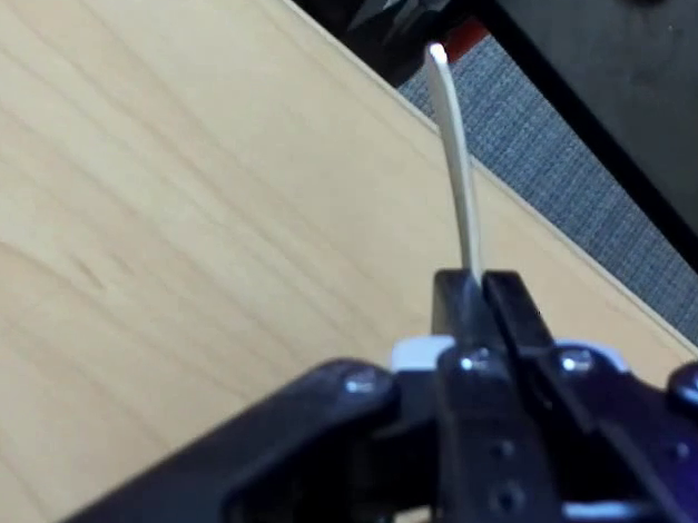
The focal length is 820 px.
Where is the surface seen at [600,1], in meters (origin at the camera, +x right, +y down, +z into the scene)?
(0.080, -0.083, 0.261)

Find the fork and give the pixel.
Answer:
(456, 155)

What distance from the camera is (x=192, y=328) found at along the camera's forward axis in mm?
195

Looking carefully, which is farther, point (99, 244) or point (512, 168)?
point (512, 168)

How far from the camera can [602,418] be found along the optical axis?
0.109 metres

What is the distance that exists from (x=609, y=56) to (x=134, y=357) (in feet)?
0.572

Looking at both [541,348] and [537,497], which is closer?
[537,497]

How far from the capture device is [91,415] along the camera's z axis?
188mm

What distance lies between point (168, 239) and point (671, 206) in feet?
0.527

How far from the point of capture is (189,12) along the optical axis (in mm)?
201

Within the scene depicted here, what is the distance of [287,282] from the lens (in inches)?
7.92

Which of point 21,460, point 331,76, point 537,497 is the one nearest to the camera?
point 537,497

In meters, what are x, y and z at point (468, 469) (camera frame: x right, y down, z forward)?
(0.014, 0.024, 0.095)

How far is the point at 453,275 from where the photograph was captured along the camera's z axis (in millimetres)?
167

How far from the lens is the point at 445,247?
0.212 meters

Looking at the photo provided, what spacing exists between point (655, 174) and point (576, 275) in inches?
2.49

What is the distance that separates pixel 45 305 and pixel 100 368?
0.019 metres

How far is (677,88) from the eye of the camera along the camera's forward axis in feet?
0.871
